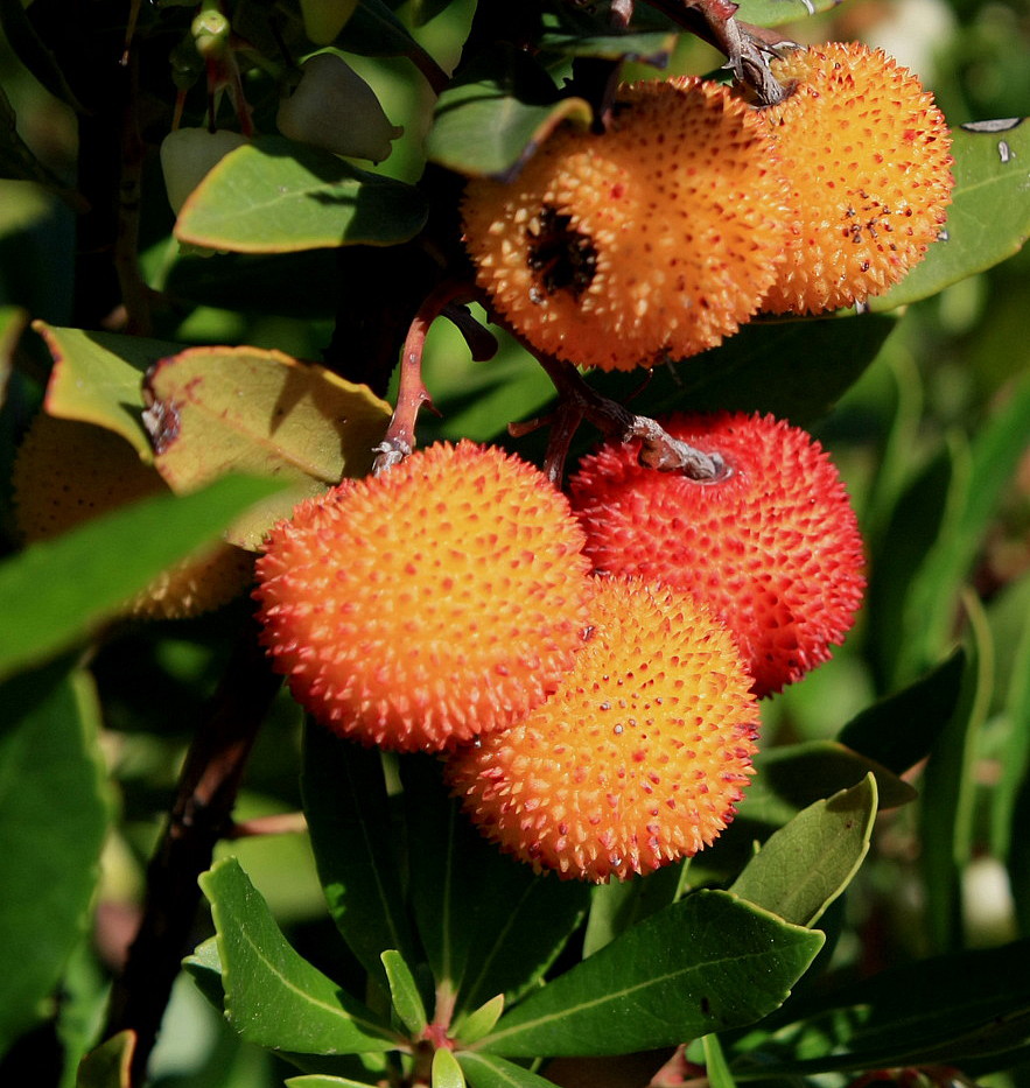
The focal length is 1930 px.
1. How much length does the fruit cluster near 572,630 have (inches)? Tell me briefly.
It's about 1.6 inches long.
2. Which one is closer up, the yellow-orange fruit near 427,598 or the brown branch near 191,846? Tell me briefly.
Looks like the yellow-orange fruit.
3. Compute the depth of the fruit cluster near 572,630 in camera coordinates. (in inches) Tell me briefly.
Maybe 5.3 inches.
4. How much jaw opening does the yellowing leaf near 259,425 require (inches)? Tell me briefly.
Just about 0.6 inches.
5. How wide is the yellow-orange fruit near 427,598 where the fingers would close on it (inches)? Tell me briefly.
Best guess: 0.9 inches.
